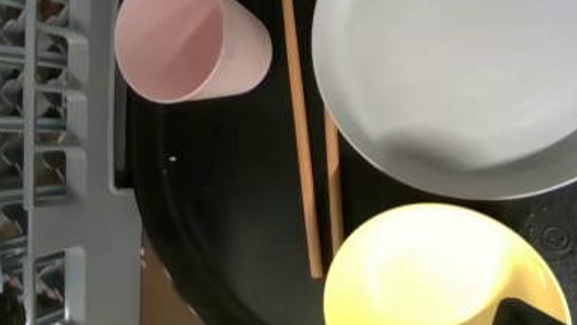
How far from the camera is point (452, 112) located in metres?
0.29

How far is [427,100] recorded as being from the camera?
297mm

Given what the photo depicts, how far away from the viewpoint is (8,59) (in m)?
0.34

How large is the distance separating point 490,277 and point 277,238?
0.443 ft

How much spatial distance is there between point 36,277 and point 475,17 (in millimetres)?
316

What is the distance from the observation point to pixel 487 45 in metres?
0.28

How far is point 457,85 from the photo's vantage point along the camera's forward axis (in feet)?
0.95

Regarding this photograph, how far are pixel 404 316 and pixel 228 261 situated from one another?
130 mm

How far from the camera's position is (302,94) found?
1.073 feet

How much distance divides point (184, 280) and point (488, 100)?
9.47 inches

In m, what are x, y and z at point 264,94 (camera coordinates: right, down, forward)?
(-0.017, -0.048, 0.341)

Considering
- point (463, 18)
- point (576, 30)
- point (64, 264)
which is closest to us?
point (576, 30)

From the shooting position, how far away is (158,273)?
39.2cm

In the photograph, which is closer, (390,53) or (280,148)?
(390,53)

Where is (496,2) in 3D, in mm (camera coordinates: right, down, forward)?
(116, -90, 279)

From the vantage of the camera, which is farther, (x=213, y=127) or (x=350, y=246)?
(x=213, y=127)

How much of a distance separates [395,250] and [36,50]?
9.94 inches

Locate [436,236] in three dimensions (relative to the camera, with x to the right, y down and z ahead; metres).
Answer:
(0.082, 0.042, 0.282)

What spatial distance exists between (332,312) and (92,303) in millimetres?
184

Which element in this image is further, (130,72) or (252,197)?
(252,197)

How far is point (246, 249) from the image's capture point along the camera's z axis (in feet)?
1.17

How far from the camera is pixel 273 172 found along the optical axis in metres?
0.34

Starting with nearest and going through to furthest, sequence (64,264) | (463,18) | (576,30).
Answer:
1. (576,30)
2. (463,18)
3. (64,264)
